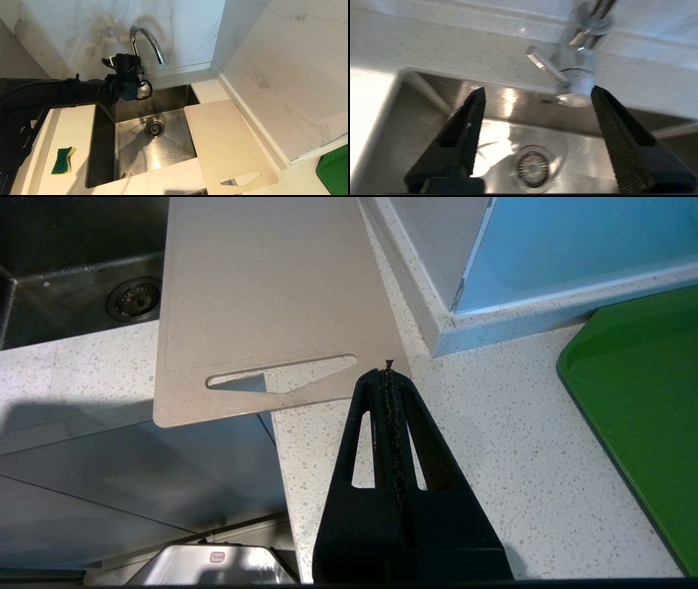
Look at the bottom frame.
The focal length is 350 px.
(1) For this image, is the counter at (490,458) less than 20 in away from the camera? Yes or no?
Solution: yes
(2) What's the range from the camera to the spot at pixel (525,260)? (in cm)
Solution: 28.8 cm
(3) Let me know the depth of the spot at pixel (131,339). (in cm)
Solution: 37.9 cm
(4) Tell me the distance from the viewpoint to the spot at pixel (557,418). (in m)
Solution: 0.335 m
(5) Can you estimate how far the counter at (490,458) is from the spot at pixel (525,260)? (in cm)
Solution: 17.1 cm
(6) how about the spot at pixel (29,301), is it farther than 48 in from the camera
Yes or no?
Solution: no
